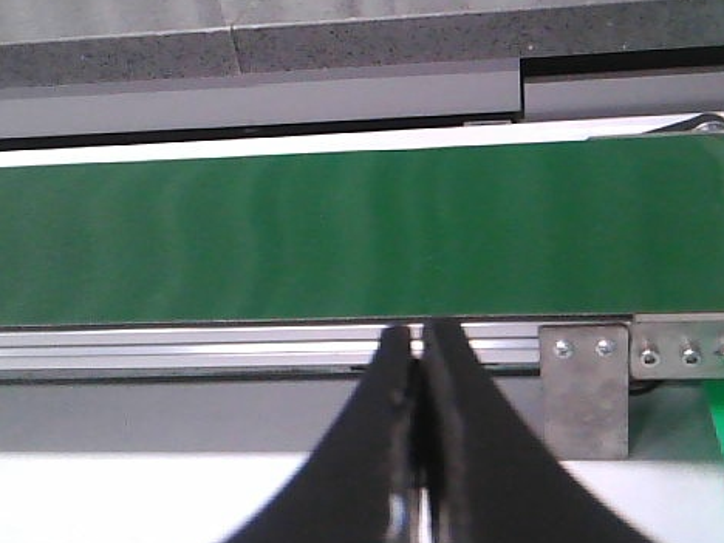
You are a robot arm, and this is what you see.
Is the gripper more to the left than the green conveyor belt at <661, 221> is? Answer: Yes
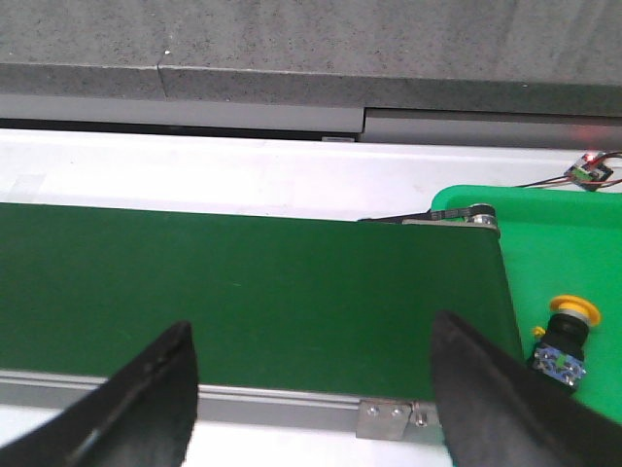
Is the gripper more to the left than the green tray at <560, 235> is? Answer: Yes
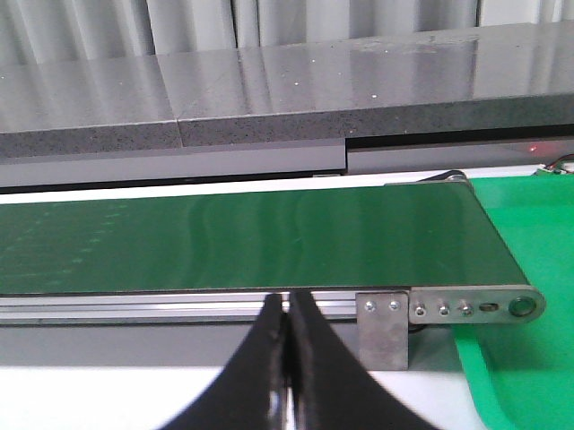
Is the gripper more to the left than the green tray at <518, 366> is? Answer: Yes
